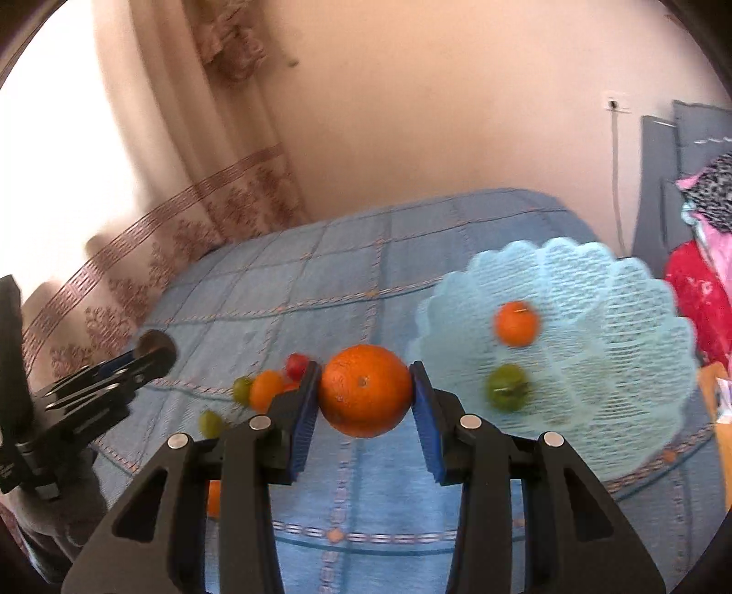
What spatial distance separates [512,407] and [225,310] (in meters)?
0.393

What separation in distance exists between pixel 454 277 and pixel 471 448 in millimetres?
179

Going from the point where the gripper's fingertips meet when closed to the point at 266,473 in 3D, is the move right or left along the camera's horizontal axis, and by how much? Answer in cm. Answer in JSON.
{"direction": "left", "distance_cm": 2.7}

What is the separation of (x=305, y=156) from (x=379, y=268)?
3.110 feet

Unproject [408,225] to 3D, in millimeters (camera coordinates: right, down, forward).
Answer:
(74, -123, 449)

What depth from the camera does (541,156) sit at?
2.888 feet

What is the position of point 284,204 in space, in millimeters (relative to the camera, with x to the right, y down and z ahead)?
(-349, -425, 1161)

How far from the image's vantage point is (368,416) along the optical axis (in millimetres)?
97

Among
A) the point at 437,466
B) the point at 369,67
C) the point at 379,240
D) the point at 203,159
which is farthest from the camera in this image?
the point at 369,67

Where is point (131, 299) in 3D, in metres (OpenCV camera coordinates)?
(-0.552, 0.000, 0.503)

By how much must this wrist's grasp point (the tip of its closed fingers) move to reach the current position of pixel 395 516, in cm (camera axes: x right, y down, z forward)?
(2.0, 10.5, 1.4)

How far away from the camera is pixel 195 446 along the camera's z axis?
64 mm

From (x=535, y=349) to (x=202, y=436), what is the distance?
12.64 inches

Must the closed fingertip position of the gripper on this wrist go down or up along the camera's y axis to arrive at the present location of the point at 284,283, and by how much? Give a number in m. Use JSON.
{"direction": "up", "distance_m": 0.060}

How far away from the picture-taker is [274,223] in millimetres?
1128

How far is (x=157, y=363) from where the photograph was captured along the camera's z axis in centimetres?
15.8

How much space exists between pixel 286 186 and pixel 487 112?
894 mm

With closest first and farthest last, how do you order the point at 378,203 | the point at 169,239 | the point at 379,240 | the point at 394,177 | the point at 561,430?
the point at 561,430, the point at 379,240, the point at 169,239, the point at 394,177, the point at 378,203

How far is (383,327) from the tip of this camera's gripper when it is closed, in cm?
15.5

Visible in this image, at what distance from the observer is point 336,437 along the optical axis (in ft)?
0.671

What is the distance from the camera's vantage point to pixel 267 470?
0.206 ft

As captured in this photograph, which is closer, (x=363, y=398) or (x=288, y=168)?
(x=363, y=398)

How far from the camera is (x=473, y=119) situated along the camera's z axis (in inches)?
34.09

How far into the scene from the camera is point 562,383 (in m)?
0.164

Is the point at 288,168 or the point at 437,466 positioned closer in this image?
the point at 437,466

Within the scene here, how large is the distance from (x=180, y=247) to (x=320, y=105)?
0.771 meters

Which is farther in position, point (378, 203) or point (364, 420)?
point (378, 203)
